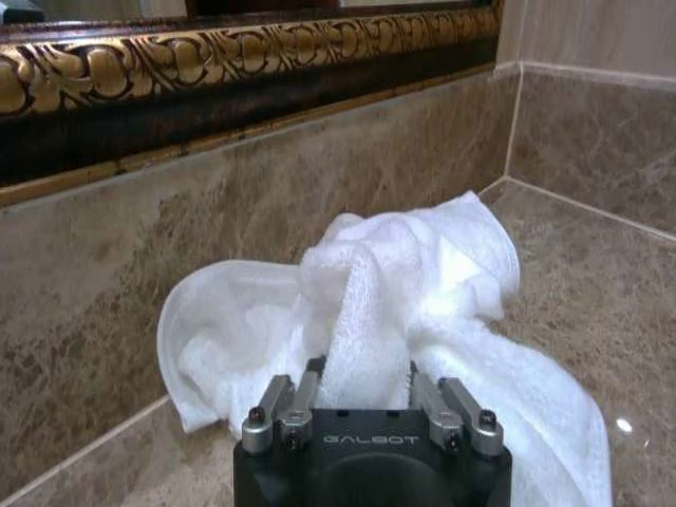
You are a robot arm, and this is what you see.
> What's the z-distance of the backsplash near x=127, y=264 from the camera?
185 millimeters
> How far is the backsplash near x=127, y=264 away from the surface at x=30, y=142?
57 millimeters
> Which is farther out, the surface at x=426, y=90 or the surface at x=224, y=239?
The surface at x=426, y=90
